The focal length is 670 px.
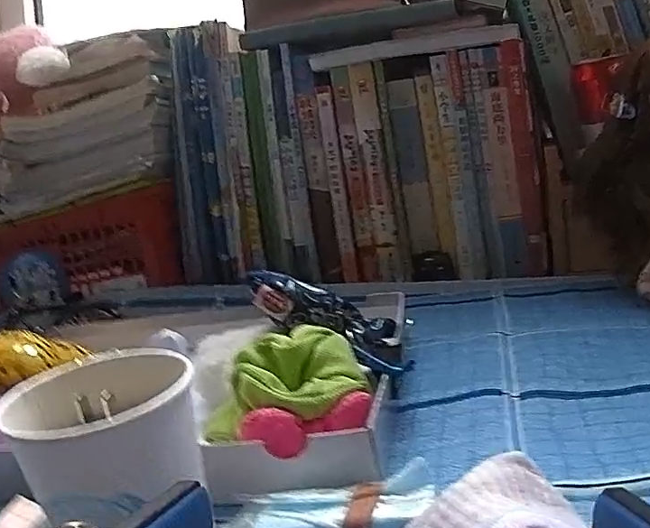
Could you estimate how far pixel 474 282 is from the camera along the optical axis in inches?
24.48

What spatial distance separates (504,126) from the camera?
2.070ft

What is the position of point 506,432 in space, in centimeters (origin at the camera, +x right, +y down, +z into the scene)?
(9.1, 8.4, 32.1)

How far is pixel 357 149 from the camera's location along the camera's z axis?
0.670 metres

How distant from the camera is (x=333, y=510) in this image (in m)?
0.259

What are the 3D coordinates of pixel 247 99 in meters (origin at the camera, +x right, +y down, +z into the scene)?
(-0.080, -0.167, 0.667)

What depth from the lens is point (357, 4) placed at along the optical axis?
0.653 m

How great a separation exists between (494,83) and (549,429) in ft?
1.324

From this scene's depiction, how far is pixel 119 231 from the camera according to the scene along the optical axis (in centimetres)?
68.5

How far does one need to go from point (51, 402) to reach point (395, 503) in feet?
0.474

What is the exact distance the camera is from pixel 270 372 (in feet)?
1.126

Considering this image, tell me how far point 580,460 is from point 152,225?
0.507 meters

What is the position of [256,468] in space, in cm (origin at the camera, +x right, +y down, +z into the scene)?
(-3.2, 9.1, 29.1)

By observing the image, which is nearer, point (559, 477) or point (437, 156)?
point (559, 477)

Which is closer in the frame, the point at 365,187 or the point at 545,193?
the point at 545,193

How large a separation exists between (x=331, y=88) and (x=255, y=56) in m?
0.085

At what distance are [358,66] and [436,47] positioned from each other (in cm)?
7.9

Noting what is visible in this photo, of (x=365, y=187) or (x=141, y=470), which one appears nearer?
(x=141, y=470)

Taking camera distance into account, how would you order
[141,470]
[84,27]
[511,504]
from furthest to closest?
[84,27] → [141,470] → [511,504]

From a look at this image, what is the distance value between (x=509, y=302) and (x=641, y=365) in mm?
176

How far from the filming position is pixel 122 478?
0.667 ft

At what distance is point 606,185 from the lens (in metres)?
0.526

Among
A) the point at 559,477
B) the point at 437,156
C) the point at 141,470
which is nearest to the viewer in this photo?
the point at 141,470
